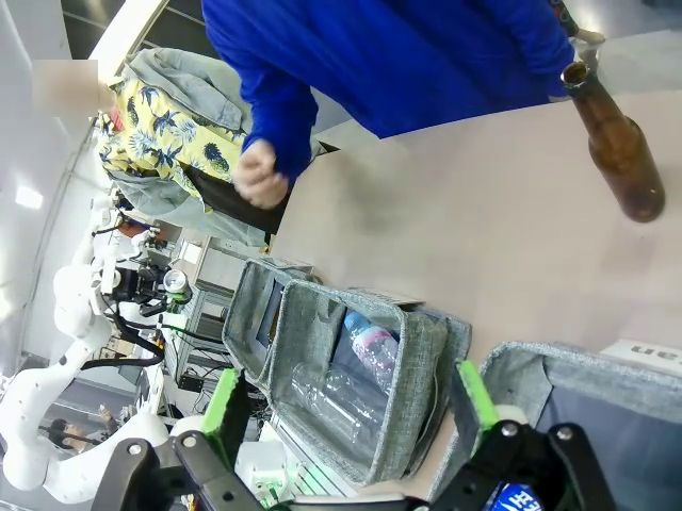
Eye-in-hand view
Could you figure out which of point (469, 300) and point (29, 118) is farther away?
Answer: Point (29, 118).
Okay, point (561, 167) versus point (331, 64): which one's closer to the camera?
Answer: Point (561, 167).
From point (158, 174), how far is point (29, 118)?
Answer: 294.3 centimetres.
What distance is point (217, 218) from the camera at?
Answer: 120.9 centimetres.
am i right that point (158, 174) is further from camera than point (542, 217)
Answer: Yes.
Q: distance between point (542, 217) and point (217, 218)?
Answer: 103.0 centimetres.
